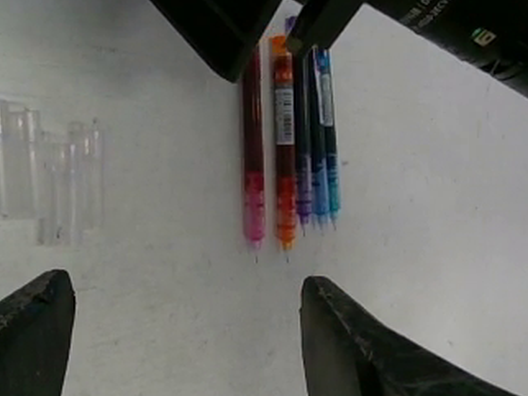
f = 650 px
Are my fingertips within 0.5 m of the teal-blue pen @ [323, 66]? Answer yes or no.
Yes
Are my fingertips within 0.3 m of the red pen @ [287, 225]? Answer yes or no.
Yes
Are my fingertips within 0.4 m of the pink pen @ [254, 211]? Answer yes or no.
Yes
